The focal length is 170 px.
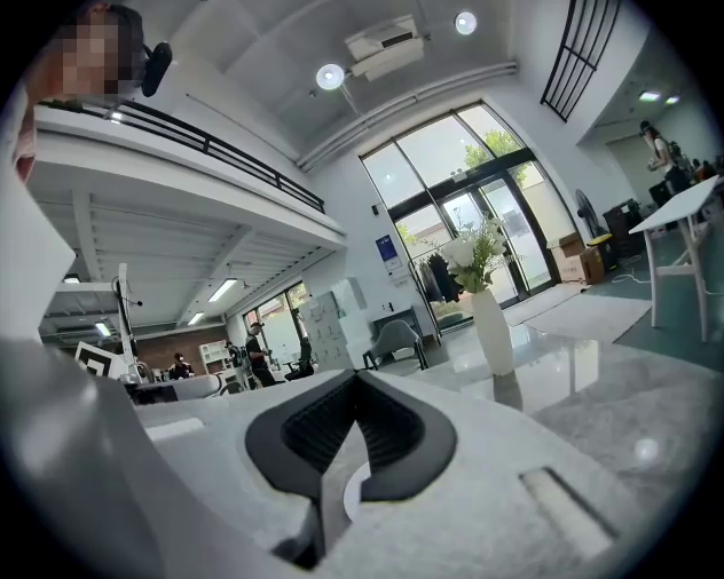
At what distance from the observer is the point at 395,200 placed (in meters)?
3.438

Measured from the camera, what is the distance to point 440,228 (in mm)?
3121

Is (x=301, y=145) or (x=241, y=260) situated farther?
(x=301, y=145)

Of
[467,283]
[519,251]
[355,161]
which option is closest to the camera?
[467,283]

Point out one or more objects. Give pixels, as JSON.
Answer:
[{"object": "plate", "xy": [353, 491]}]

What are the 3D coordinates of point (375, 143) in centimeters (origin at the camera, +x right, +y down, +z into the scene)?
(33.2, -351.0, 344.0)

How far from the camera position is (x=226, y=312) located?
5099mm

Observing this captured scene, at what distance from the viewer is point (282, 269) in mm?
4148

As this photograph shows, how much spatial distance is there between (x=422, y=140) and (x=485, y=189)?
1.839m

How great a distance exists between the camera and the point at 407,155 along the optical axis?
3.299 metres

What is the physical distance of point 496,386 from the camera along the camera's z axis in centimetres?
30.5

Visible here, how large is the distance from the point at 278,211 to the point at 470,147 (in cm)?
400.7

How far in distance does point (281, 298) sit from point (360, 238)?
2.938 m

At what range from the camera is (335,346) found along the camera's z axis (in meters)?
3.251

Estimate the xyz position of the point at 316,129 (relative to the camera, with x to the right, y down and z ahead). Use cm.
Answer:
(-113.5, -408.0, 340.8)

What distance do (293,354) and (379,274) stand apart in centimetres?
323.8

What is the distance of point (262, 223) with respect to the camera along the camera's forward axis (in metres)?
1.847
